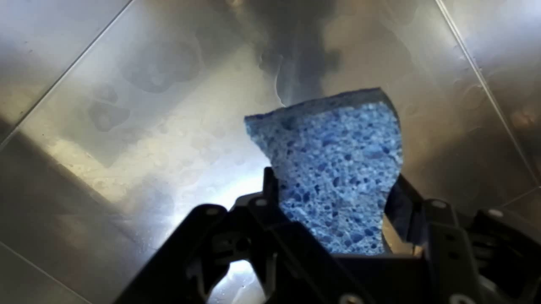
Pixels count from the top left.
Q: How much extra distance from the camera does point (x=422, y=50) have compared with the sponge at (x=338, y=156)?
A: 15.3 centimeters
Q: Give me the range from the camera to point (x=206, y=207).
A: 11.6 centimeters
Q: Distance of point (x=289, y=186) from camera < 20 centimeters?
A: Yes
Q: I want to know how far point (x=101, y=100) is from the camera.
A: 31.9 centimeters
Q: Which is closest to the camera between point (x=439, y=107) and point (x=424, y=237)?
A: Point (x=424, y=237)
